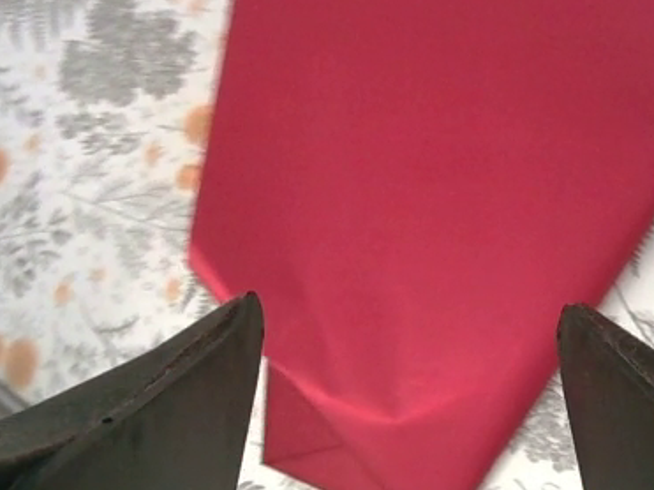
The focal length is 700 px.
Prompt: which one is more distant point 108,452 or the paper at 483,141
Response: The paper at 483,141

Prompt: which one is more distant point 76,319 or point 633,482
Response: Point 76,319

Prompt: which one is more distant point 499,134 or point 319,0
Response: Point 319,0

